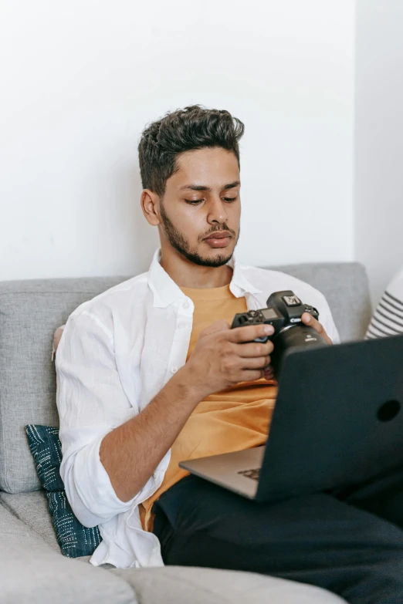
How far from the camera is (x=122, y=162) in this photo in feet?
6.33

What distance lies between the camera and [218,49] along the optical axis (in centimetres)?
205

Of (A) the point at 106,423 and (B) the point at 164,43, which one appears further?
(B) the point at 164,43

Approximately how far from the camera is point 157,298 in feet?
4.95

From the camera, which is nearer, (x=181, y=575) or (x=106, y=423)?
(x=181, y=575)

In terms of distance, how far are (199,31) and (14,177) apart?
0.67m

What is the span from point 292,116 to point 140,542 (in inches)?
53.4

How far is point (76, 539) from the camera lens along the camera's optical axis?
4.45 ft

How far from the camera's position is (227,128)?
1.56 m

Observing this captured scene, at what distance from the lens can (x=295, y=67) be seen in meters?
2.18

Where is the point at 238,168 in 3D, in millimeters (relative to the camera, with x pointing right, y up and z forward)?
(79, 288, 1595)

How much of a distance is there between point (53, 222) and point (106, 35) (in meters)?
0.50

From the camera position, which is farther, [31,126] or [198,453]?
[31,126]

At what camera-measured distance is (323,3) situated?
2207 millimetres

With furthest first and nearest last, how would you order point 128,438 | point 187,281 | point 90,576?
point 187,281, point 128,438, point 90,576

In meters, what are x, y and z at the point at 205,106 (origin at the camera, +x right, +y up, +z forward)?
(0.01, 0.53, 2.02)

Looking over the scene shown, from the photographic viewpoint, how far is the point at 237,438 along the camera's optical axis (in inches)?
54.4

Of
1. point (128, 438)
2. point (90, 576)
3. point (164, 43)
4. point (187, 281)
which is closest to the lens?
point (90, 576)

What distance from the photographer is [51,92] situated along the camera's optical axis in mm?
1826

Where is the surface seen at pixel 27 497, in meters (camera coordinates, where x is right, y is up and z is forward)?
(-0.35, -0.40, 1.51)

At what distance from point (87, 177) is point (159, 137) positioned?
1.25 feet

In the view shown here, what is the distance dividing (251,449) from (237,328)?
0.31 metres

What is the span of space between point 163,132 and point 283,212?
0.73 m
